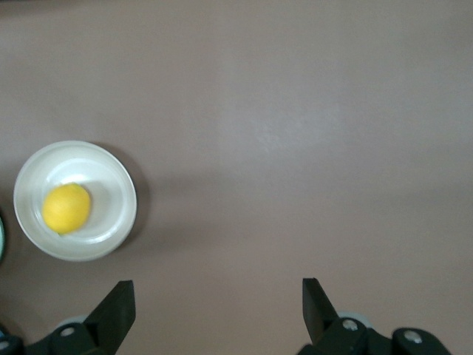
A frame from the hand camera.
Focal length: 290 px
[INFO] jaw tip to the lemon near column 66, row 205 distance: 37 cm
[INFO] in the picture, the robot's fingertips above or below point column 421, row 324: above
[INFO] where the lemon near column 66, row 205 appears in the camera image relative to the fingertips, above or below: above
